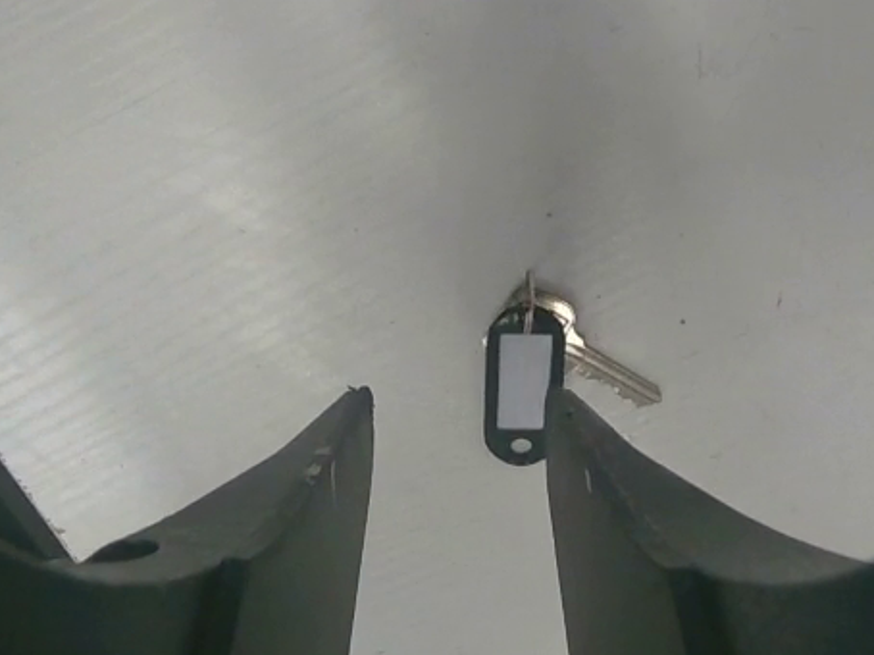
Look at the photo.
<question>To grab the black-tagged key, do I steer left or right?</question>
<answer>right</answer>
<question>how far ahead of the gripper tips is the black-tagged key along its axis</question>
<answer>approx. 43 millimeters</answer>
